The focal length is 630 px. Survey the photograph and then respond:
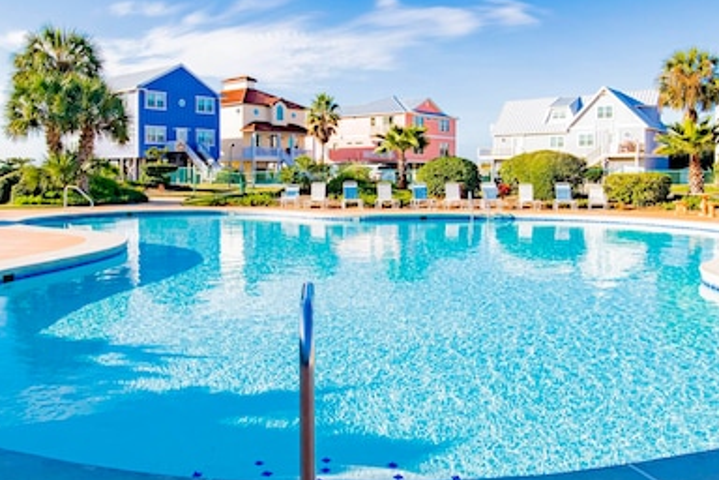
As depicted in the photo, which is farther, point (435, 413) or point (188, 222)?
point (188, 222)

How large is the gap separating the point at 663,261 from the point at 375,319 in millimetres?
8505

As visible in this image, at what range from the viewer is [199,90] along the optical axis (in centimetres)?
4616

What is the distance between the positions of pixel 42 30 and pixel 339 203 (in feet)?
57.5

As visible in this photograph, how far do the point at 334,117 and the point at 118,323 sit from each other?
38.4 m

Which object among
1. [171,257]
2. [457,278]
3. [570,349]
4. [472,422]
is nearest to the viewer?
[472,422]

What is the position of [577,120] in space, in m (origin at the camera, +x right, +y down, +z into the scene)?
(17.34, -9.56, 50.31)

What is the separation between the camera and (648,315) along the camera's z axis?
368 inches

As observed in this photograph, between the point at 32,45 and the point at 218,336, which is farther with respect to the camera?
the point at 32,45

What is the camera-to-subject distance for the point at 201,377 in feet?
21.8

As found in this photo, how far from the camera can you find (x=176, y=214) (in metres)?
25.1

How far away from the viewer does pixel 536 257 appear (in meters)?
14.9

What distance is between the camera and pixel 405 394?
635 cm

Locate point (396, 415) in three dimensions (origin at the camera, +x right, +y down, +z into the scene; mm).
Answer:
(321, 1583, 5900)

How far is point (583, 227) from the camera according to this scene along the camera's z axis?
21.6 metres

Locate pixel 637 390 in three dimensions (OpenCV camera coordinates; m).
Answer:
(2.75, 1.48, 6.53)

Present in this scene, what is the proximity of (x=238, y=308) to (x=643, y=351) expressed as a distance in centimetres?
552

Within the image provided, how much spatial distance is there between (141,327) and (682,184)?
41.1 meters

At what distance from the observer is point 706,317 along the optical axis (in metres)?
9.11

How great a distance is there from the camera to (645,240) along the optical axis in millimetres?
18233

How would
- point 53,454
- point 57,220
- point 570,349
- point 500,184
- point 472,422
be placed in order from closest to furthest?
point 53,454 → point 472,422 → point 570,349 → point 57,220 → point 500,184

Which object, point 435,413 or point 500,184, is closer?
point 435,413

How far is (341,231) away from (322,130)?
26761mm
